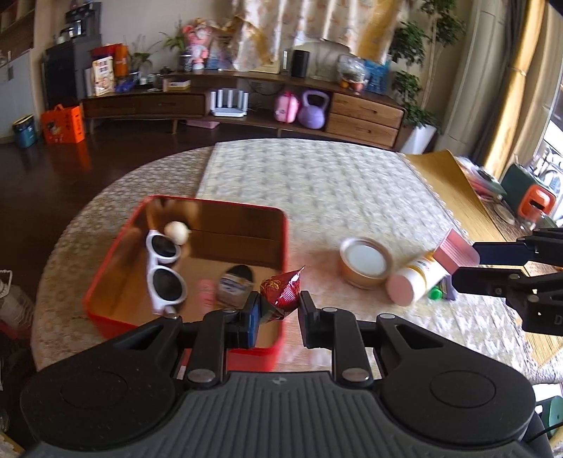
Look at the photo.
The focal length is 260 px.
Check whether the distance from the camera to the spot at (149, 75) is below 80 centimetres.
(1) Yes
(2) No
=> (2)
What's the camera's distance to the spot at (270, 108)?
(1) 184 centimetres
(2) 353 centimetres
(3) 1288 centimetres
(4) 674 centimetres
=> (1)
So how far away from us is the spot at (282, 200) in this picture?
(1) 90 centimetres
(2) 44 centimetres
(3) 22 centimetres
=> (2)
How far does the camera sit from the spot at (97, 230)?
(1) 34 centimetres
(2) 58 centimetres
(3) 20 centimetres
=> (1)
